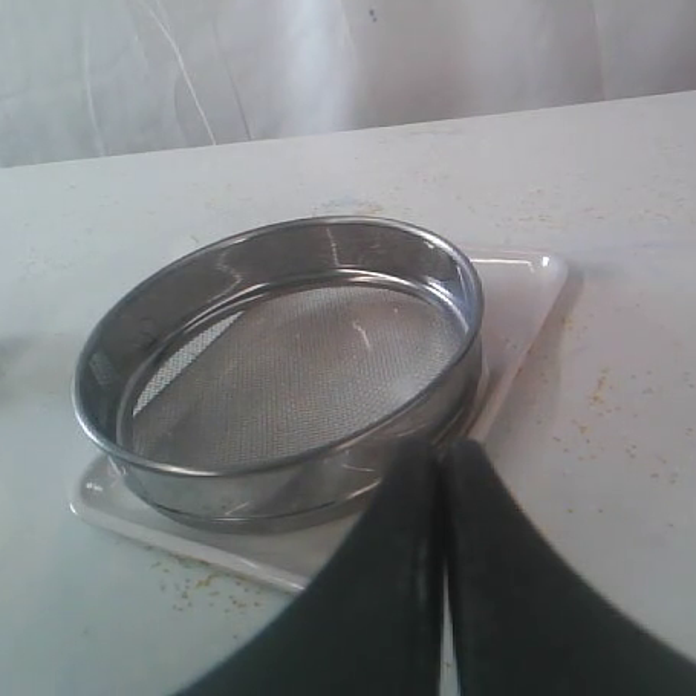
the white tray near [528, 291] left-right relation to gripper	right
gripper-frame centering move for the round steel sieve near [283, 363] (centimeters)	left: 8.1; down: 11.5
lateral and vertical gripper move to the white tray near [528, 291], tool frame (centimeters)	right: 6.4; down: 8.2
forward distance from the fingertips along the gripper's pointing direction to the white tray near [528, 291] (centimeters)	32.7
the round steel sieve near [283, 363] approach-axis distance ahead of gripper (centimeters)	29.7
